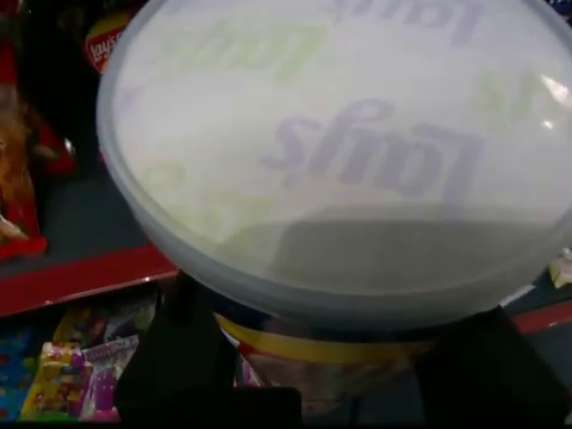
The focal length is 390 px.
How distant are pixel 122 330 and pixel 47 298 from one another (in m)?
0.422

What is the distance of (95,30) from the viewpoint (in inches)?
18.95

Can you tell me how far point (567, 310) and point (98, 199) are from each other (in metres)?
0.833

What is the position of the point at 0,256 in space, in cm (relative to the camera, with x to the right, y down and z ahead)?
(-30.9, 4.6, 41.6)

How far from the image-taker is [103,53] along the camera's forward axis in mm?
474

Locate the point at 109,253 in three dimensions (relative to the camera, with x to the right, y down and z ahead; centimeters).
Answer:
(-18.2, 4.0, 39.5)

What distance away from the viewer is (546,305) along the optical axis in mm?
716

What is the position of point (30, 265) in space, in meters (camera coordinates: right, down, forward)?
(-0.270, 0.054, 0.406)

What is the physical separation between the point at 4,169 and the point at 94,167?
0.106 metres

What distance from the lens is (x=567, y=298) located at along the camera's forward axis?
2.361 feet

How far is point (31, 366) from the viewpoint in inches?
31.80

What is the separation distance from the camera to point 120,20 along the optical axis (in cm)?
47.2

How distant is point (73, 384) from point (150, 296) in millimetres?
216

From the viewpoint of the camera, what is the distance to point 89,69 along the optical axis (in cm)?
55.6

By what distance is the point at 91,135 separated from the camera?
569 mm

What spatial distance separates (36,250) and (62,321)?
522 mm

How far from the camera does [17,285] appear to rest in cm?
40.2
